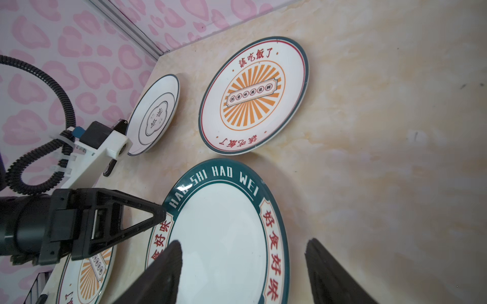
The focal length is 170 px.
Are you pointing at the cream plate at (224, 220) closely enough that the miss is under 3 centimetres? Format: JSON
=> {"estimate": false}
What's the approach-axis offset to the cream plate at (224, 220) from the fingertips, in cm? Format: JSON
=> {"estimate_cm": 9.1}
